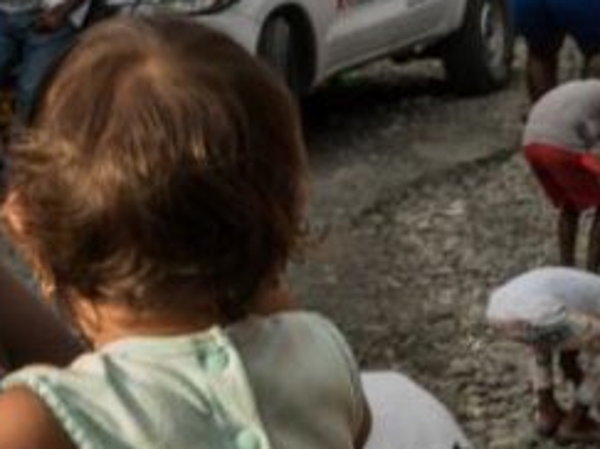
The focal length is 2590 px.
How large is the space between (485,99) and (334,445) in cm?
1246

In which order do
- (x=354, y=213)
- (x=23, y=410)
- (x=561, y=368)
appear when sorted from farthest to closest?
(x=354, y=213), (x=561, y=368), (x=23, y=410)

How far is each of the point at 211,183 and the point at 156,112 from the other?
74mm

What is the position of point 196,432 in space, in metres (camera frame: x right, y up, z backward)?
(-0.09, -0.17, -2.15)

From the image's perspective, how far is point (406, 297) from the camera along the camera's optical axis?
10.1 metres

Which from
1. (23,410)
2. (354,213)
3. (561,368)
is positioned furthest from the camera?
(354,213)

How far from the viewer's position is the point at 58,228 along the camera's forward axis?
86.2 inches

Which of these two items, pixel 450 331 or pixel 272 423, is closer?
pixel 272 423

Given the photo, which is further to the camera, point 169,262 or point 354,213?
point 354,213

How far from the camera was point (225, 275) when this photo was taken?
220 cm

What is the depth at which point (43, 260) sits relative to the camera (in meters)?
2.24

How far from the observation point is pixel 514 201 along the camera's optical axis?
11.9 m

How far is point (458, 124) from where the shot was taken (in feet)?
45.7

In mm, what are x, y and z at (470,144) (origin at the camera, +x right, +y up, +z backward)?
(866, 409, -13302)

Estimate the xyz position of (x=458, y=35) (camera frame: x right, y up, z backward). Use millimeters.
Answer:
(875, 1048, -14490)

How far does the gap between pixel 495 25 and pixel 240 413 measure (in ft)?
42.5

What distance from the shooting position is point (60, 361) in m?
2.30

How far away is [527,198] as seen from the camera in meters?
11.9

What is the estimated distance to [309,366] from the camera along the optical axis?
228 centimetres

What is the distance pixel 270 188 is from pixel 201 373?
6.6 inches

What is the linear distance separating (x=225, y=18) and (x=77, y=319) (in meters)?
9.77

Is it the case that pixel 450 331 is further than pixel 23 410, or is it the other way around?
pixel 450 331

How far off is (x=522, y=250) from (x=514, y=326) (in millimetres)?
2984
